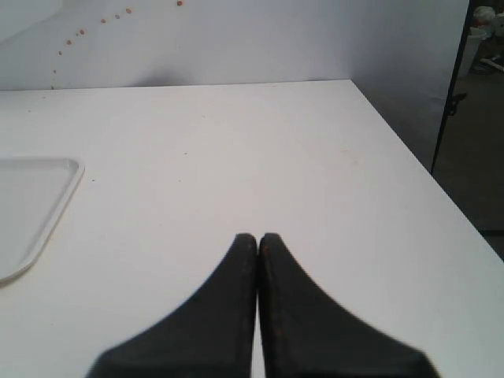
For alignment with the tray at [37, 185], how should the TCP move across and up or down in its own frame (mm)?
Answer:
Left 243 mm / down 95 mm.
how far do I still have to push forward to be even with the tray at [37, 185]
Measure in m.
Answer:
0.318 m.
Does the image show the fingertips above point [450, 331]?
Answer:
Yes.
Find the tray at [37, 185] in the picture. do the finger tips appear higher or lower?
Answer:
Lower.
